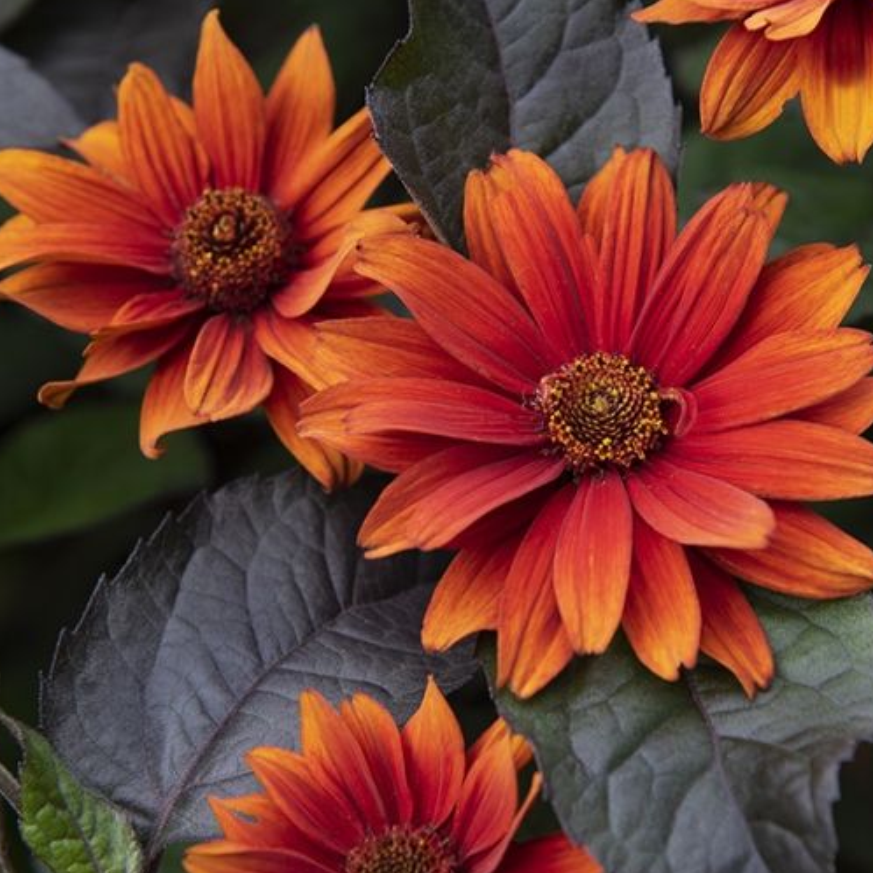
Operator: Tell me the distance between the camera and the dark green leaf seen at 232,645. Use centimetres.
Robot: The dark green leaf seen at 232,645 sits about 34.0 centimeters away.
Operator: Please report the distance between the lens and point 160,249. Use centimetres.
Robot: Depth: 35.1 centimeters.
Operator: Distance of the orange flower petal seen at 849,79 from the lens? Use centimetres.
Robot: That's 32.8 centimeters.
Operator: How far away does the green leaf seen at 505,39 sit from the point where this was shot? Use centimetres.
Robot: 34.9 centimeters, roughly.
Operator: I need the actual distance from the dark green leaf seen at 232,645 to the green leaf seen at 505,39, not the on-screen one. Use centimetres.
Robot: About 8.3 centimeters.
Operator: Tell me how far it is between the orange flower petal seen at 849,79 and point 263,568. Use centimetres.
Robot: About 9.4 centimeters apart.
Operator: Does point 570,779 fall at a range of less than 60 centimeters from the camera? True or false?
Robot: True.
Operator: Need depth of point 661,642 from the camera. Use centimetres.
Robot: Somewhere near 31.3 centimeters.
